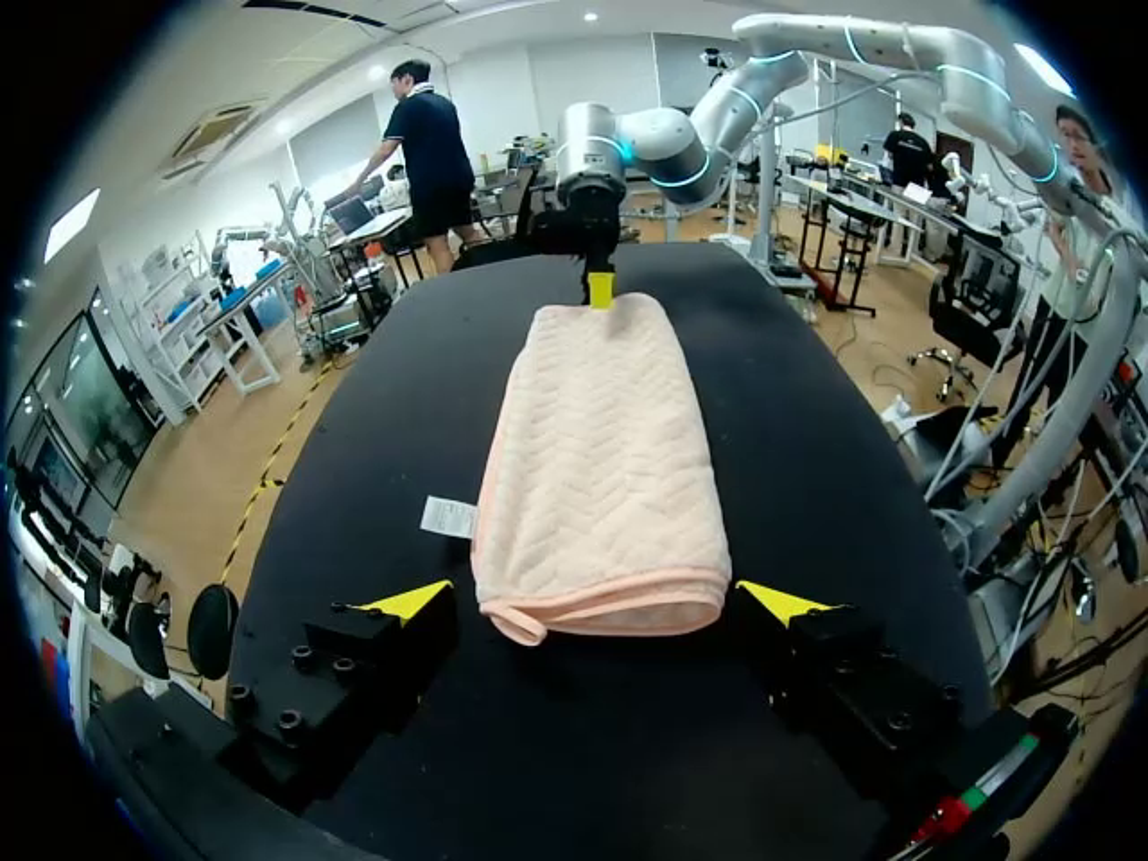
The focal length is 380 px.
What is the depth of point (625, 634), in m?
0.208
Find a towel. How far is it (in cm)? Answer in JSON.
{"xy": [600, 533], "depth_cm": 22.2}
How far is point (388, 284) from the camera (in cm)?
213.0
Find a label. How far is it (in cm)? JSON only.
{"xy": [452, 519], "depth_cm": 27.5}
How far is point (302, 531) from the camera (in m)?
0.291
